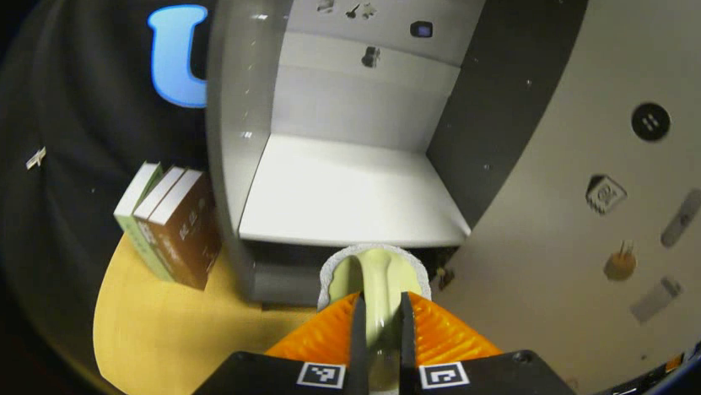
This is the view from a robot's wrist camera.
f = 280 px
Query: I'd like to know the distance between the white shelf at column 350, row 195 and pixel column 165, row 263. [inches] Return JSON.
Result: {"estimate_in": 16.9}
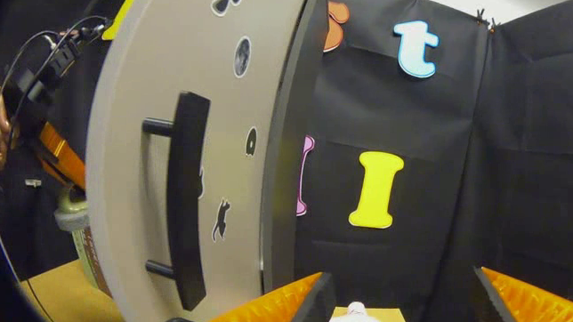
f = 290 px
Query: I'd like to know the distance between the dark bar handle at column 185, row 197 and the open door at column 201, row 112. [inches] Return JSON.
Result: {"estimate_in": 2.0}
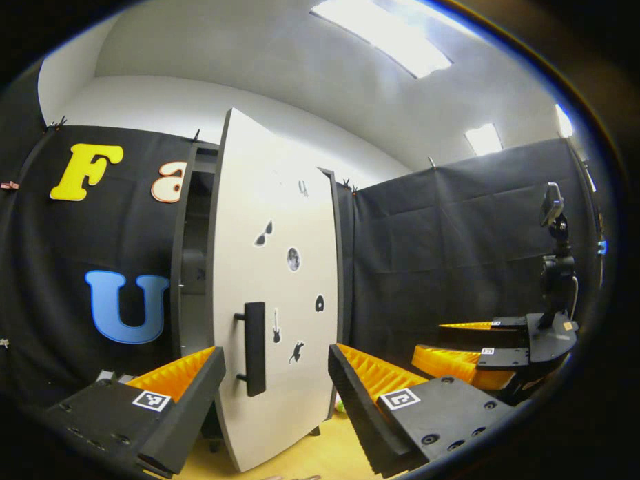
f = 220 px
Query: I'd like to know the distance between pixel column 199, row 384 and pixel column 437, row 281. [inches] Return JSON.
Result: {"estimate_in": 50.6}
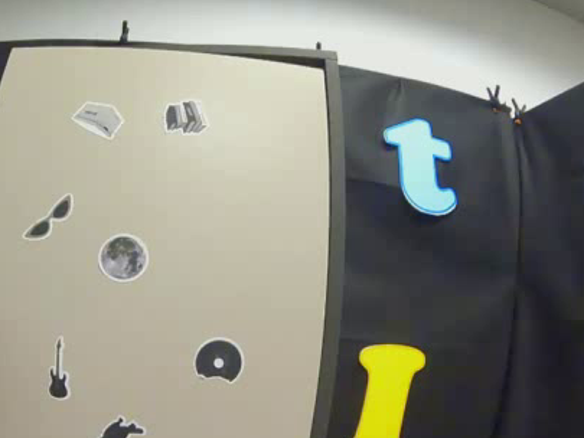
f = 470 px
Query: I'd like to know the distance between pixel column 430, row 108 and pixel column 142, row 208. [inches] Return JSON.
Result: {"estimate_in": 38.4}
